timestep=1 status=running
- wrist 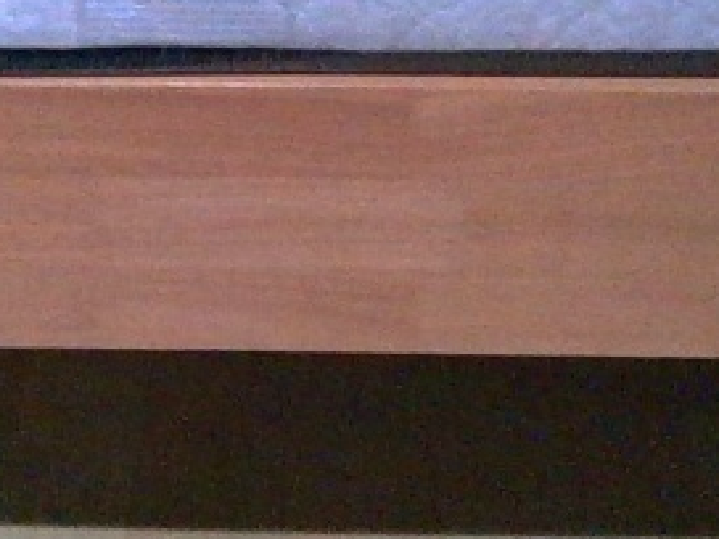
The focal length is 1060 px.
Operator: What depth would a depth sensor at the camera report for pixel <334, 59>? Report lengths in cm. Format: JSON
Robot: {"answer_cm": 57.1}
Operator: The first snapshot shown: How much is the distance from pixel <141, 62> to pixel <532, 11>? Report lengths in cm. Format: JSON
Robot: {"answer_cm": 20.9}
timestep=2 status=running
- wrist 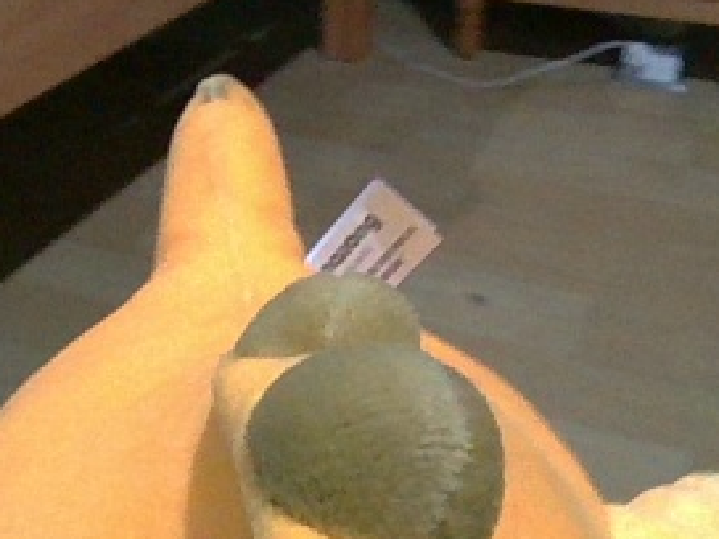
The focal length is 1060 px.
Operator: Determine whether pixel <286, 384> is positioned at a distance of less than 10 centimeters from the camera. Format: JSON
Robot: {"answer": true}
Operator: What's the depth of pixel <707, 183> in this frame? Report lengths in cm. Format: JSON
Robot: {"answer_cm": 136.3}
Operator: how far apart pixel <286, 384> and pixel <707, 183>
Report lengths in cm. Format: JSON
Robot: {"answer_cm": 136.0}
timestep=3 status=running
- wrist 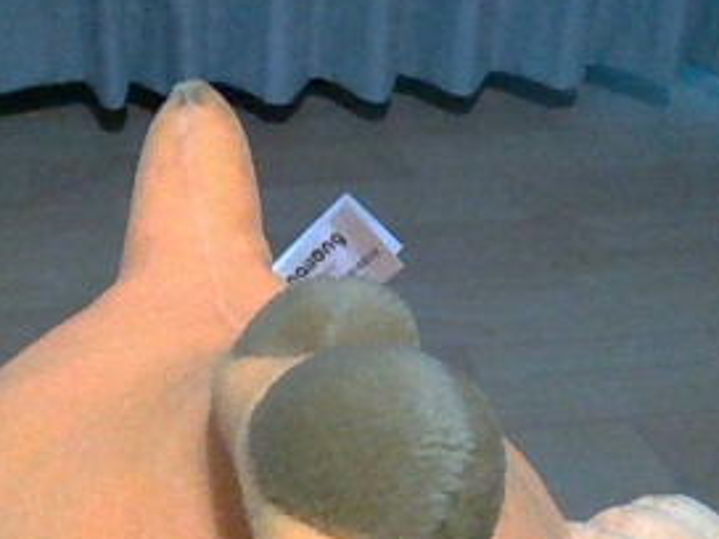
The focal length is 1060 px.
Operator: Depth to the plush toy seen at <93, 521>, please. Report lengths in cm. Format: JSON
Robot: {"answer_cm": 12.5}
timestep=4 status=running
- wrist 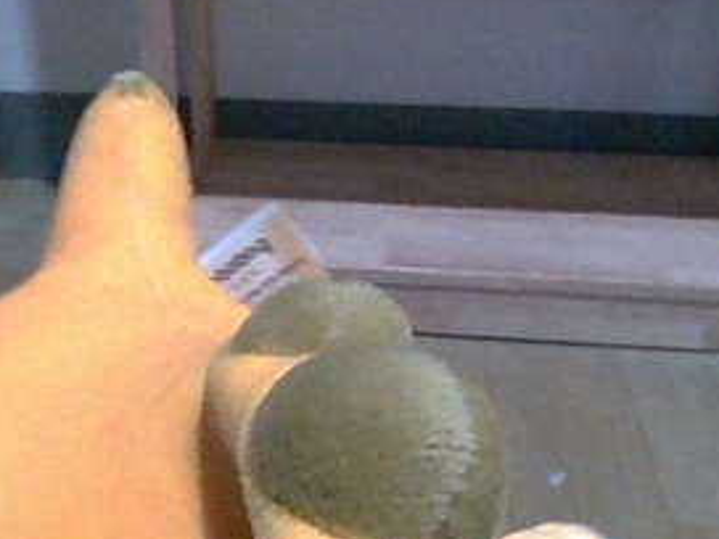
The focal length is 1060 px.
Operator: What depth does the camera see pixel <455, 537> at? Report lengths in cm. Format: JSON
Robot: {"answer_cm": 7.7}
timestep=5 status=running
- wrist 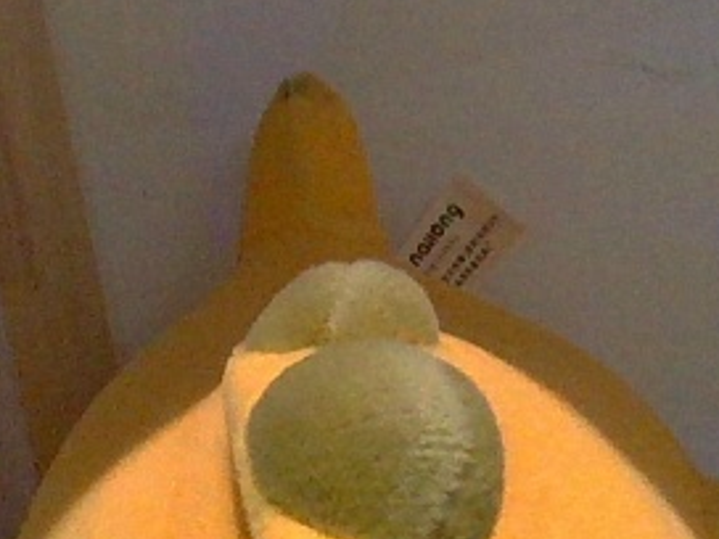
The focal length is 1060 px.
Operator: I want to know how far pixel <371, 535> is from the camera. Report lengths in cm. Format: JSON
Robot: {"answer_cm": 7.8}
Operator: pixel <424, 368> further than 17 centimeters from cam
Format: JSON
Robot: {"answer": false}
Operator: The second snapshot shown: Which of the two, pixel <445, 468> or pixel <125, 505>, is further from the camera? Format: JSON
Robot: {"answer": "pixel <125, 505>"}
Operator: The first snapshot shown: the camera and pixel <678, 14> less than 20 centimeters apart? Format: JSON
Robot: {"answer": false}
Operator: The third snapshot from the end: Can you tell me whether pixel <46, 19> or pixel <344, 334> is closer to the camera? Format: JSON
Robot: {"answer": "pixel <344, 334>"}
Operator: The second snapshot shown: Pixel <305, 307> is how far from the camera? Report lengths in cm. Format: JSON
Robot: {"answer_cm": 10.8}
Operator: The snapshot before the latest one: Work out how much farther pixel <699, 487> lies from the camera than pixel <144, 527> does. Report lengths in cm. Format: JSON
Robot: {"answer_cm": 75.7}
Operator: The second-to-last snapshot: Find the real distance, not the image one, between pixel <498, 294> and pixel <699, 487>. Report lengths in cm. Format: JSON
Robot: {"answer_cm": 27.3}
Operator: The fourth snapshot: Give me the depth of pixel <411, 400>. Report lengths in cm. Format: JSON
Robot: {"answer_cm": 7.9}
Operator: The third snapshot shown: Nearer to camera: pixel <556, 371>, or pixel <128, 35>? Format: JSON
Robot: {"answer": "pixel <556, 371>"}
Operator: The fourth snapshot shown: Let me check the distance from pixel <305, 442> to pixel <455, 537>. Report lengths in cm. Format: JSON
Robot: {"answer_cm": 1.3}
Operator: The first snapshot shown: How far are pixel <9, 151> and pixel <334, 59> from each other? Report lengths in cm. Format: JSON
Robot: {"answer_cm": 18.3}
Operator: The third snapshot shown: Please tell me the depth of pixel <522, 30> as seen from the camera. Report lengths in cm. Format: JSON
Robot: {"answer_cm": 155.9}
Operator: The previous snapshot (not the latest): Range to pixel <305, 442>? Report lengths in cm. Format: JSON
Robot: {"answer_cm": 7.8}
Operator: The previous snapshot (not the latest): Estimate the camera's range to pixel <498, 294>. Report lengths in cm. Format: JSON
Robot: {"answer_cm": 106.0}
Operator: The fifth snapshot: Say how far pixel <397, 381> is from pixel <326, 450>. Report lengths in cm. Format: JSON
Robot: {"answer_cm": 0.8}
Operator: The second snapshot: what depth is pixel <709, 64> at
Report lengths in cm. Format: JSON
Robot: {"answer_cm": 173.2}
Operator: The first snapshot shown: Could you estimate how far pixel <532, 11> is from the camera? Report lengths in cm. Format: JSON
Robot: {"answer_cm": 57.1}
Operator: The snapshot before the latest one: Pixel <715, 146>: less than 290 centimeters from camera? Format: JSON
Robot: {"answer": true}
